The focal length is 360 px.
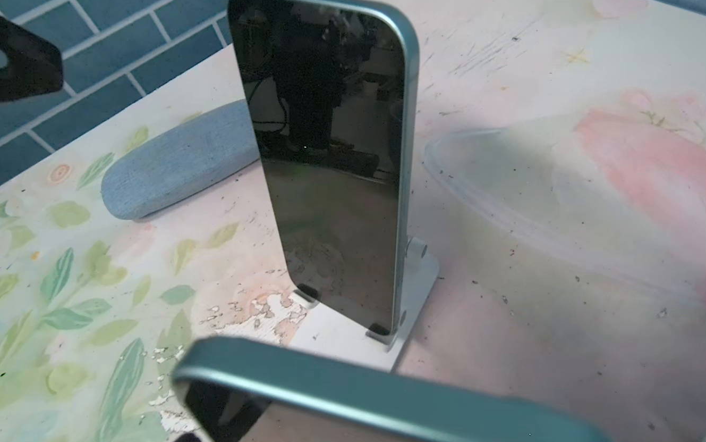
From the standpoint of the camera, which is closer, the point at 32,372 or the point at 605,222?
the point at 605,222

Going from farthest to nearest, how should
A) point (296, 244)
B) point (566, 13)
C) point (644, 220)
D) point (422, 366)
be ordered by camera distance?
1. point (566, 13)
2. point (644, 220)
3. point (422, 366)
4. point (296, 244)

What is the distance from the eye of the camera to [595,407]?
18.3 centimetres

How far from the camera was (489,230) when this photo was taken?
0.834 feet

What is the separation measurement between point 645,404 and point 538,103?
0.230m

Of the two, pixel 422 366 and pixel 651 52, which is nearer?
pixel 422 366

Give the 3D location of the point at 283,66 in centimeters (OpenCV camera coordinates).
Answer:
(-2.2, -4.6, 11.9)

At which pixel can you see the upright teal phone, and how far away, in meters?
(329, 158), 0.132 meters

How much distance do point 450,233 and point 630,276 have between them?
4.53 inches

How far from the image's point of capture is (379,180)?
12.4 cm

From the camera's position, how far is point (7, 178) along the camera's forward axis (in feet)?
1.432

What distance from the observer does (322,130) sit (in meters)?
0.126

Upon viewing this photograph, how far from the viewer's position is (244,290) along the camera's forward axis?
268 millimetres

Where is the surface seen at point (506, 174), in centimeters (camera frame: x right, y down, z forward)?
(12.1, -3.3, 27.8)

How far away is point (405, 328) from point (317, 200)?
111mm

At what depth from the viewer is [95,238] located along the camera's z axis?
329 mm

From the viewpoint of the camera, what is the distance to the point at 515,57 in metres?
0.351

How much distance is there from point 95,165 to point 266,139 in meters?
0.335

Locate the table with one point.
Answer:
(628, 330)
